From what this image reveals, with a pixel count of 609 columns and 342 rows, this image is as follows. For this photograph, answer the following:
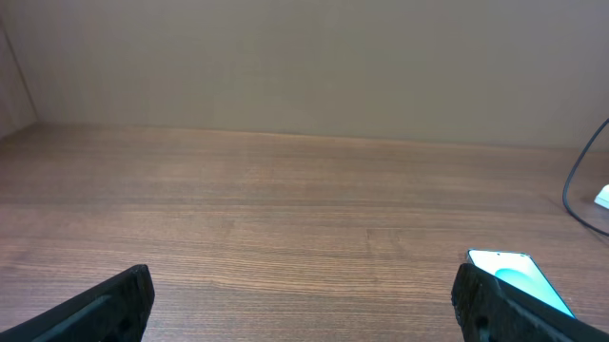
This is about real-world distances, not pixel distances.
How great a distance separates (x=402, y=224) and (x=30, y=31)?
72.0cm

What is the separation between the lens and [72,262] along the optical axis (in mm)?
320

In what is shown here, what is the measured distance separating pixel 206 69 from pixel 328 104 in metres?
0.243

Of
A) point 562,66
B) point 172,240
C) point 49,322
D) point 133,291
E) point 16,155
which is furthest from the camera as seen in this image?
point 562,66

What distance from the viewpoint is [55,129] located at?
608mm

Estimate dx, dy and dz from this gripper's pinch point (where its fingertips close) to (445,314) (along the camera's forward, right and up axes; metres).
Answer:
(0.191, 0.133, -0.100)

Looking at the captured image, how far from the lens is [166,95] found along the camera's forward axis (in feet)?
1.992

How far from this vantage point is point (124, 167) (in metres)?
0.494

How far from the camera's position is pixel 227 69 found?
57.9 centimetres

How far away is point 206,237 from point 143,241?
70mm

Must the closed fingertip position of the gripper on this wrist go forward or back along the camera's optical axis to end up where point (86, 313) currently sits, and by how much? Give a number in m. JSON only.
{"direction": "back", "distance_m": 0.028}

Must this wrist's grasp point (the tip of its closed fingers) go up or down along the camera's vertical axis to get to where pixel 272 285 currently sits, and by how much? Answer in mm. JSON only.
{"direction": "down", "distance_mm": 80}

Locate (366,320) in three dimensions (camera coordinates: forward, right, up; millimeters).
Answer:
(279, 56, -135)

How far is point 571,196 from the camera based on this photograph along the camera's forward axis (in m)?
0.477

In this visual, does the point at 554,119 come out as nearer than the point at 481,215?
No

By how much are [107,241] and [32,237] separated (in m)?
0.085

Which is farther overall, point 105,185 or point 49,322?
point 105,185

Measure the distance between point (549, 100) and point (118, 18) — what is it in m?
0.815

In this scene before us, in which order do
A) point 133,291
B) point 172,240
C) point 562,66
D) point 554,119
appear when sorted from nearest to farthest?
1. point 133,291
2. point 172,240
3. point 562,66
4. point 554,119

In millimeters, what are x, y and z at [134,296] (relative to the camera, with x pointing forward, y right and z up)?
(85, -47, -35)

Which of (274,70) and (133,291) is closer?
(133,291)

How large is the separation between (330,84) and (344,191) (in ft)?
0.767

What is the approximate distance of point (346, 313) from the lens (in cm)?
28.5

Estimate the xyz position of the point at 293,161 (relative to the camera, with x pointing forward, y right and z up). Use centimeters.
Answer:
(53.4, -2.0, 1.8)

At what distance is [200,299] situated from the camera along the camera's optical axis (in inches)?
11.40

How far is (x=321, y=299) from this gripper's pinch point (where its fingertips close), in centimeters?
22.0

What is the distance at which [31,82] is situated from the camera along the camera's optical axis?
1.976 feet
